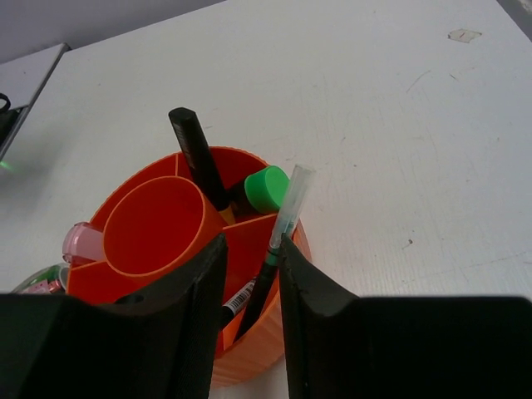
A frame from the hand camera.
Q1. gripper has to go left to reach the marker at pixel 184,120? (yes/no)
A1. Yes

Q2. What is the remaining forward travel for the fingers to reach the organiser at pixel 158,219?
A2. The along-axis distance from the fingertips to the organiser works out to 4.3 centimetres.

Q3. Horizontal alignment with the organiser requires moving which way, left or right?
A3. Horizontally, the organiser is offset from the gripper to the left.

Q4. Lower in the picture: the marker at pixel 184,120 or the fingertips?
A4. The fingertips are lower in the picture.

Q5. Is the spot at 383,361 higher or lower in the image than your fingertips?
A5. In the image, the spot at 383,361 appears lower than the fingertips.

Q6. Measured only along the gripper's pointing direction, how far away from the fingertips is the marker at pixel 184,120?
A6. The gripper's remaining advance to be level with the marker at pixel 184,120 is 8.2 centimetres.

